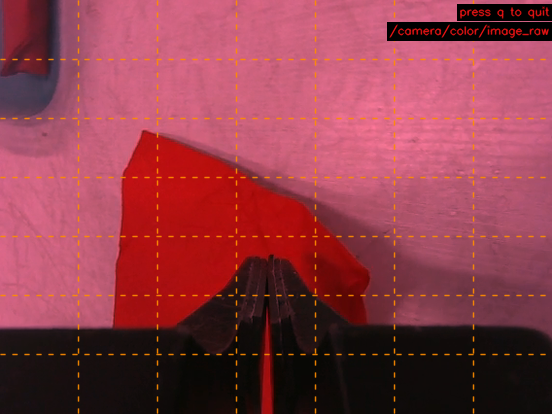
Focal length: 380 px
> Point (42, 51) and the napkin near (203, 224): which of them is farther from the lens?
Point (42, 51).
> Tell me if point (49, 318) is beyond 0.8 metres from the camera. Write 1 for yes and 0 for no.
0
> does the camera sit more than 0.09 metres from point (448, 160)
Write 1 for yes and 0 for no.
1
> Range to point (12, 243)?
0.428 metres.
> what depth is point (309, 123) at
0.188 metres.
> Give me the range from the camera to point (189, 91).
0.235 metres.
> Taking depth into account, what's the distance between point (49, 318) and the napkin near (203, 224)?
0.265 metres.
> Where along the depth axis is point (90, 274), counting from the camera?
0.327 metres.
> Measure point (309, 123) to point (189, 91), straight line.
0.090 metres.
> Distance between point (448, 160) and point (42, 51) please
0.329 metres.
